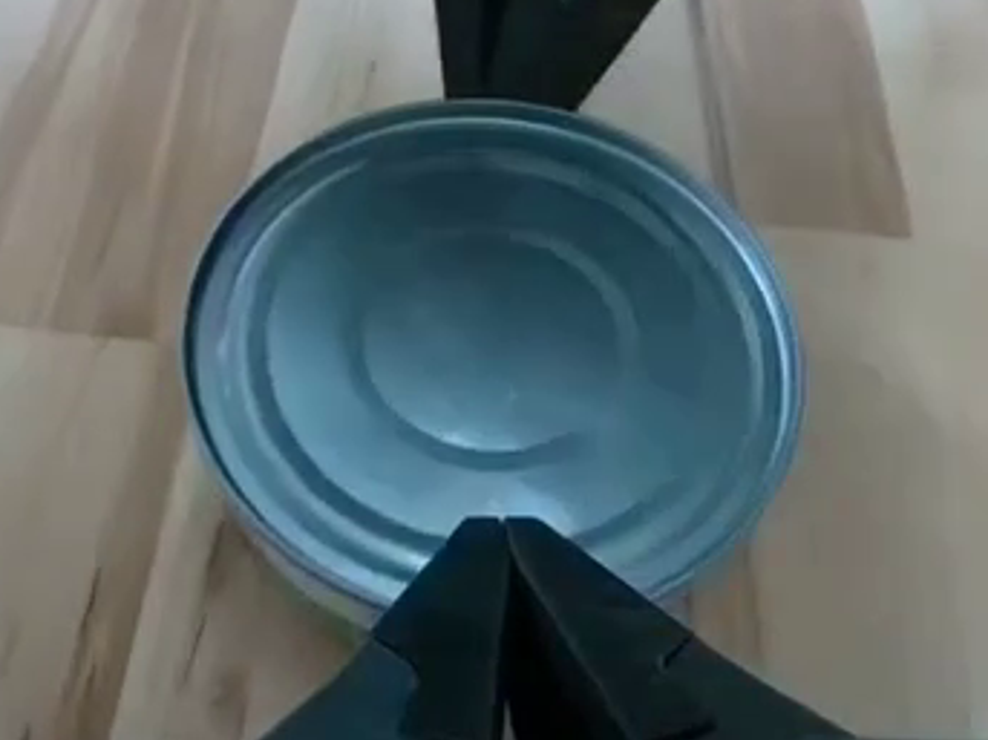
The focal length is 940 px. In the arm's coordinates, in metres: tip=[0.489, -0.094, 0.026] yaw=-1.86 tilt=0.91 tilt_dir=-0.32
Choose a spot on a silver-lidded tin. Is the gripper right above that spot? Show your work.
Silver-lidded tin: pixel (491, 341)
Going straight down, the gripper lands at: (484, 655)
Gap right in the image ≈ 0.000 m
Gap up in the image ≈ 0.035 m
Image right, in the arm's axes = (cos(yaw), sin(yaw)) = (cos(-1.86), sin(-1.86)) = (-0.285, -0.958)
Image up, in the arm's axes = (-sin(yaw), cos(yaw)) = (0.958, -0.285)
Move = gap right * image right + gap up * image up = 0.000 * (-0.285, -0.958) + 0.035 * (0.958, -0.285) = (0.034, -0.010) m
Target = tip + move = (0.489, -0.094) + (0.034, -0.010) = (0.523, -0.104) m
Length of the move = sqrt(0.034^2 + (-0.010)^2) = 0.035 m
Lined up (within 0.02 m)? 0.035 >= 0.02, so no
